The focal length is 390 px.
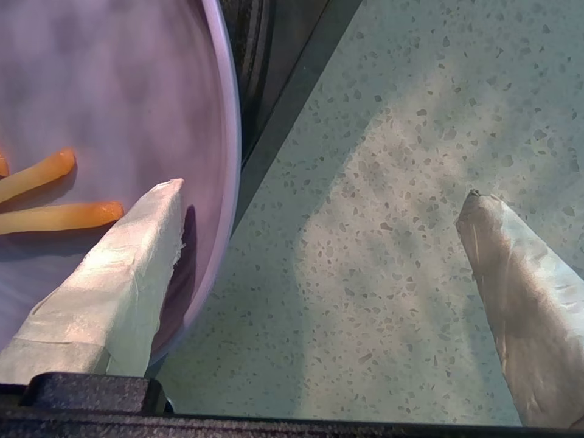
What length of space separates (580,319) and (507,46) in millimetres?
111

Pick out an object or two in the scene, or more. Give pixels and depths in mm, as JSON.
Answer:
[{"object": "plate", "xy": [78, 92], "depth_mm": 135}]

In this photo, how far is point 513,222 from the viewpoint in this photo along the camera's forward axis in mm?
101

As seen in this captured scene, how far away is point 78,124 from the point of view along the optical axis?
13.9cm

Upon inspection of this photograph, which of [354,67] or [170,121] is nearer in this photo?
[170,121]

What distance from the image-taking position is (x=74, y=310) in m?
0.075

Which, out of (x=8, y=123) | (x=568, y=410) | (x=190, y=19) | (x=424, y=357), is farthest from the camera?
(x=424, y=357)

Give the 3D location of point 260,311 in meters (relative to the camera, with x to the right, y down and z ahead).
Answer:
(-0.018, 0.053, 0.221)

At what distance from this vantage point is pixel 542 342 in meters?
0.082

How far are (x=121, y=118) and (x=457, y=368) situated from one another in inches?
7.31

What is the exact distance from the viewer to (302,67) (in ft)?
0.429

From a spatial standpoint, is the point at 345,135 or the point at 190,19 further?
the point at 345,135

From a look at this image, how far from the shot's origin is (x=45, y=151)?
5.74 inches

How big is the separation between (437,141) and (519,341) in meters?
0.097

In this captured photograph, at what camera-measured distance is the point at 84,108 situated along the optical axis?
0.136 metres

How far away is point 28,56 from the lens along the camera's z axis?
0.137 m

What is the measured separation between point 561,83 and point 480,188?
4.7cm

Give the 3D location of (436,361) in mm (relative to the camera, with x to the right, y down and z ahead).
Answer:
(71, 70, 194)
